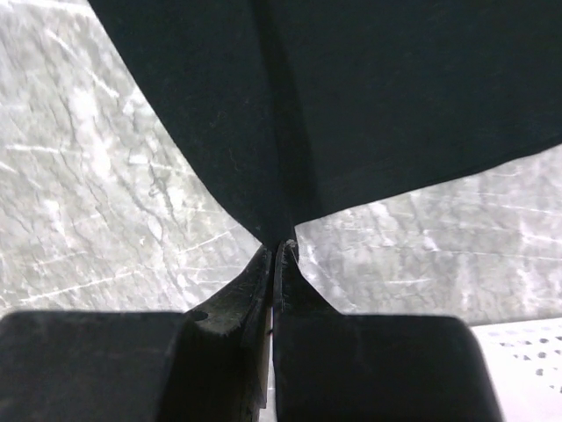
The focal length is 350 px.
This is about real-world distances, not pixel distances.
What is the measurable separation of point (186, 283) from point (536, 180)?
0.733 feet

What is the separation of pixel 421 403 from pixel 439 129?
0.612 feet

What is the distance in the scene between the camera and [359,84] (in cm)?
18.3

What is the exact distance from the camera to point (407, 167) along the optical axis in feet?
0.648

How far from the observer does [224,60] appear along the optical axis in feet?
0.586

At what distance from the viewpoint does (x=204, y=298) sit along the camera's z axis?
9.08 inches

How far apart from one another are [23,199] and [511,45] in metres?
0.288

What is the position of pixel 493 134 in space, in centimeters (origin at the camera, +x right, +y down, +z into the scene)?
(11.4, -4.1, 19.0)

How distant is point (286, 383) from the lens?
30mm

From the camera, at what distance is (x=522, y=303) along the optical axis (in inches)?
8.99

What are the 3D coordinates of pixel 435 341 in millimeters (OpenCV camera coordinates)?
(14, 12, 32)

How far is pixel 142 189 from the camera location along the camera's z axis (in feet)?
0.674

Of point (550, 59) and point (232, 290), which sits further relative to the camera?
point (550, 59)

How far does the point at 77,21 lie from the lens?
0.175 m

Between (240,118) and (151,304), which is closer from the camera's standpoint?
(240,118)

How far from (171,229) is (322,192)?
0.096 meters

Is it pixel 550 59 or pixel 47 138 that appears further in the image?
pixel 47 138
